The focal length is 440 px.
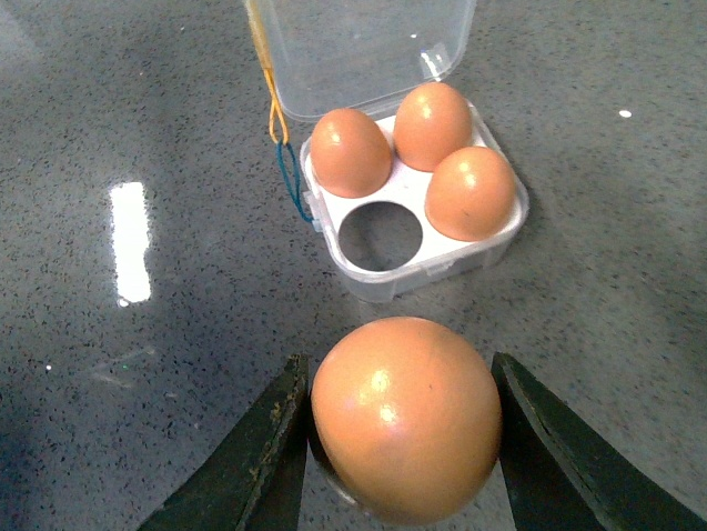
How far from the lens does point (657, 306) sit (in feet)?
0.70

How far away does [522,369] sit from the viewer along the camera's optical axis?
91 millimetres

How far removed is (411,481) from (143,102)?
331 mm

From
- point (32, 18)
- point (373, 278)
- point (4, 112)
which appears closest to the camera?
point (373, 278)

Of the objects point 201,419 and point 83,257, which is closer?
point 201,419

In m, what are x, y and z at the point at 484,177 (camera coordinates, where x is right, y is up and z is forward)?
(0.055, 0.037, 0.187)

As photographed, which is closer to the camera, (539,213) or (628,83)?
(539,213)

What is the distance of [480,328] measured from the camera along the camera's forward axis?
219 millimetres

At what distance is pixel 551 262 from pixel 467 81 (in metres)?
0.14

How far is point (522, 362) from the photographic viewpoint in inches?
8.24

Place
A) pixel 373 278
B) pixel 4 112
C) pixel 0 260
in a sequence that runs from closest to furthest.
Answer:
pixel 373 278
pixel 0 260
pixel 4 112

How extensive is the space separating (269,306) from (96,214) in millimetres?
135

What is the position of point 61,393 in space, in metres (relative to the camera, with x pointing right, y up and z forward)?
(-0.150, -0.066, 0.224)

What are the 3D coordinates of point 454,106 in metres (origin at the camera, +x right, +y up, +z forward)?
(0.048, 0.075, 0.210)

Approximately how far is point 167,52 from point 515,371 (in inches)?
14.25

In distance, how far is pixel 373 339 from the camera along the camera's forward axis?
0.09 meters

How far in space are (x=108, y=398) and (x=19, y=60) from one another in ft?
1.02

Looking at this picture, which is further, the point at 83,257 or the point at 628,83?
the point at 628,83

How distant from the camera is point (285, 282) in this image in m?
0.24

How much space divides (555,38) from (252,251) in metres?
0.26

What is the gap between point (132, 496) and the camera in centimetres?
19.7

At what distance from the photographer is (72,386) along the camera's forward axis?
22.5 cm

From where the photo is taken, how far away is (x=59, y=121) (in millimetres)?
319
